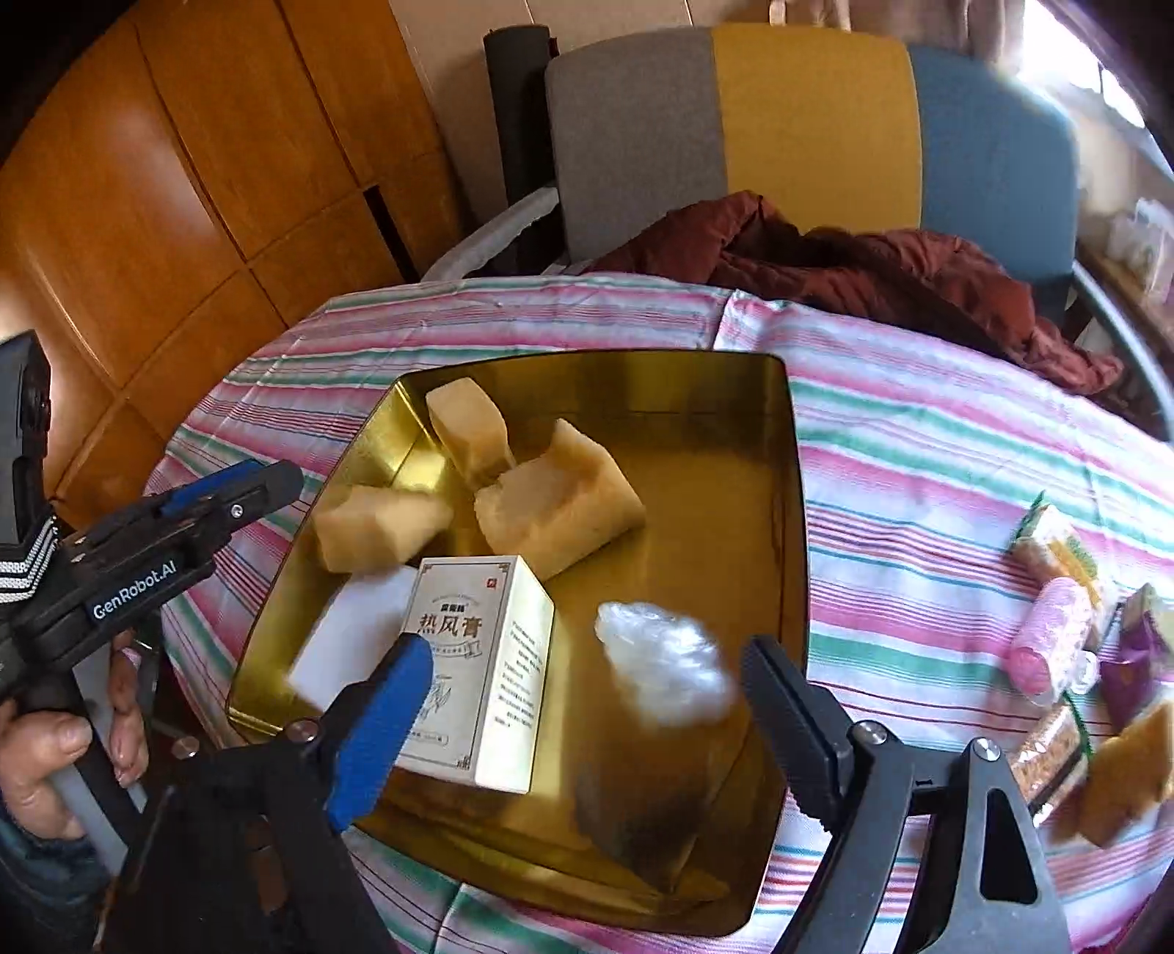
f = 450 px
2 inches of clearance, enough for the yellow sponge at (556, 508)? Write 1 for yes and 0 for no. 0
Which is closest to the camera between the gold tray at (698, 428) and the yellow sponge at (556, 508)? the yellow sponge
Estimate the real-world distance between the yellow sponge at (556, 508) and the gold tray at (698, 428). 12 centimetres
